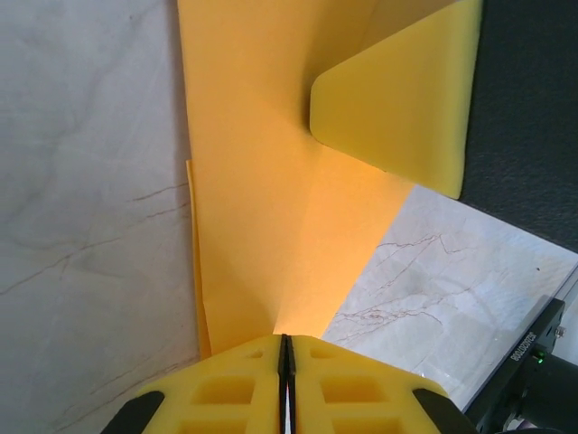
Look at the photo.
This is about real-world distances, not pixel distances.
the point at (489, 287) to the point at (198, 198) dist: 0.214 m
farther object (the point at (489, 287) | the point at (198, 198)): the point at (489, 287)
the point at (271, 63) camera range: 0.080 m
the point at (288, 70) z distance from camera: 0.083 m
estimated depth of the point at (380, 161): 0.074 m
measured depth of the point at (61, 116): 0.058 m
